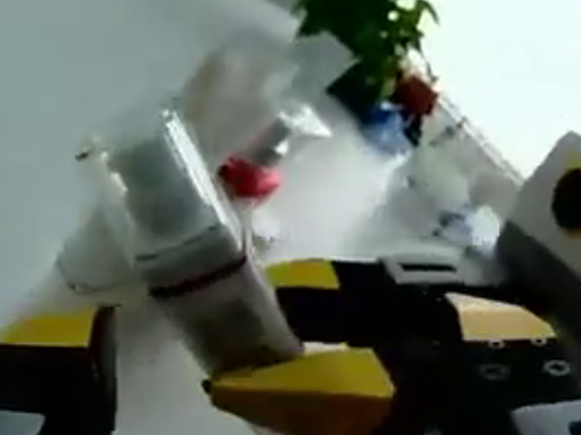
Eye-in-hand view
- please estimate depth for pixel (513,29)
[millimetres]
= 2119
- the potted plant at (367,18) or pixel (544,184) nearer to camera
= pixel (544,184)
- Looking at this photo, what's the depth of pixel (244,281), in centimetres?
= 11.5
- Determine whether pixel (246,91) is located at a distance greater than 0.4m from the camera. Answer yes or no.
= no
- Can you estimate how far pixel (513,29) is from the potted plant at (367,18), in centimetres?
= 166.4
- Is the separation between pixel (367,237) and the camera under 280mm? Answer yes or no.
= no
